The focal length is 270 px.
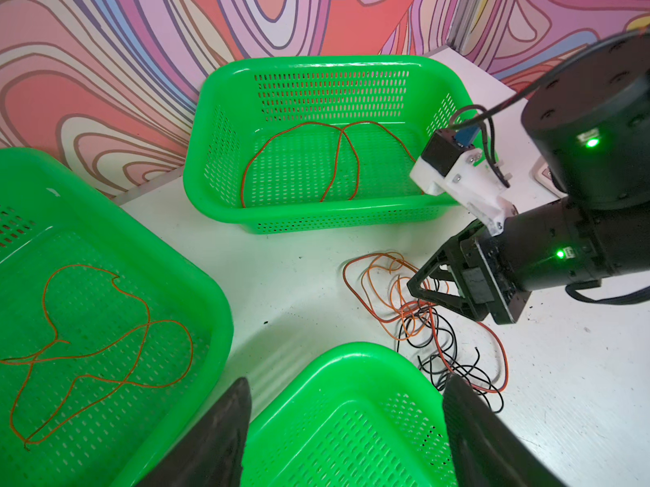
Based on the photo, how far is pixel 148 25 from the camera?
339 mm

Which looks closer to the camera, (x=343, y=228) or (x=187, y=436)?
(x=187, y=436)

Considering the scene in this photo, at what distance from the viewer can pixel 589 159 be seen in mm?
121

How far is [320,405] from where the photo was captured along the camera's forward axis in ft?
0.875

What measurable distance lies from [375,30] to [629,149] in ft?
1.726

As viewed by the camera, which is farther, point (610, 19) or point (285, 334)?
point (610, 19)

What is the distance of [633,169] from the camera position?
11.6 cm

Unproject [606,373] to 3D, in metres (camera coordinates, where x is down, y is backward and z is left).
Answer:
(0.145, -0.297, -0.335)

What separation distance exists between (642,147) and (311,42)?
474 mm

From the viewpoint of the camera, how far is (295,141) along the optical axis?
46.4cm

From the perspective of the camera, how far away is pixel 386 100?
45.3cm

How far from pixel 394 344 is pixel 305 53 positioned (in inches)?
17.92

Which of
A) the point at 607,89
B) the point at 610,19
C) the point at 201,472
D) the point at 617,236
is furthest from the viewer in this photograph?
the point at 610,19

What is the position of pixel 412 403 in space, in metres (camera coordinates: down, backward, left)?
(0.126, -0.225, -0.074)

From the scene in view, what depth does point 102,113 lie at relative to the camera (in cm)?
37.2

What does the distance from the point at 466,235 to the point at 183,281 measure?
257 millimetres

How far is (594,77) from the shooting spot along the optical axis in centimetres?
11.9

